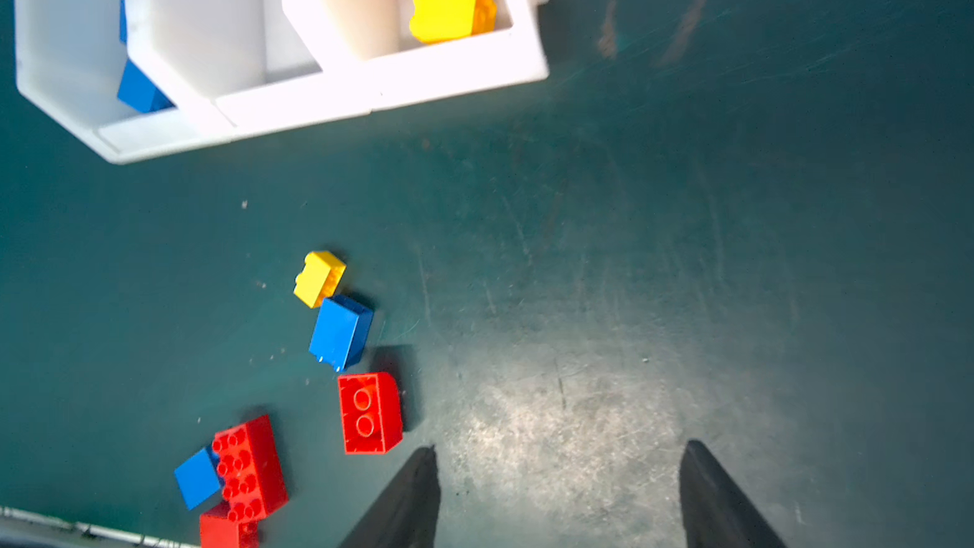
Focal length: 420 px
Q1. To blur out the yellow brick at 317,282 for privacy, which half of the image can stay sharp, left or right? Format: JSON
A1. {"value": "right"}

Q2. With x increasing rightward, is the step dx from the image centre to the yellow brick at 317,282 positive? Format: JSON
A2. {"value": "no"}

